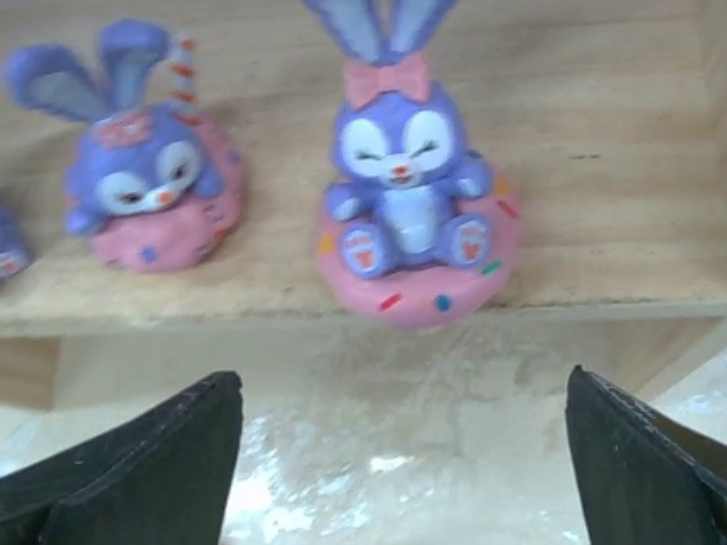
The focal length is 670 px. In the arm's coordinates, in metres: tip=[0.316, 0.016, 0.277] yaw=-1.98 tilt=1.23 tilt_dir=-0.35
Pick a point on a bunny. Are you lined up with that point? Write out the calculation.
Bunny: pixel (405, 159)
Where the gripper would land if lowered straight down: (474, 485)
Gap right in the image: about 0.000 m
Gap up in the image: about 0.062 m
Image right, in the arm's axes = (cos(yaw), sin(yaw)) = (cos(-1.98), sin(-1.98)) = (-0.398, -0.917)
Image up, in the arm's axes = (-sin(yaw), cos(yaw)) = (0.917, -0.398)
Move = gap right * image right + gap up * image up = 0.000 * (-0.398, -0.917) + 0.062 * (0.917, -0.398) = (0.057, -0.025) m
Goal = tip + move = (0.316, 0.016) + (0.057, -0.025) = (0.373, -0.009) m
Length of the move = sqrt(0.057^2 + (-0.025)^2) = 0.062 m
Lined up (within 0.02 m)? 0.062 >= 0.02, so no
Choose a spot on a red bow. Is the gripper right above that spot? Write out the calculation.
Red bow: pixel (368, 81)
Where the gripper would land if lowered straight down: (474, 485)
Gap right in the image: about -0.007 m
Gap up in the image: about 0.077 m
Image right, in the arm's axes = (cos(yaw), sin(yaw)) = (cos(-1.98), sin(-1.98)) = (-0.398, -0.917)
Image up, in the arm's axes = (-sin(yaw), cos(yaw)) = (0.917, -0.398)
Move = gap right * image right + gap up * image up = -0.007 * (-0.398, -0.917) + 0.077 * (0.917, -0.398) = (0.073, -0.024) m
Goal = tip + move = (0.316, 0.016) + (0.073, -0.024) = (0.389, -0.008) m
Length of the move = sqrt(0.073^2 + (-0.024)^2) = 0.077 m
Lined up (within 0.02 m)? 0.077 >= 0.02, so no
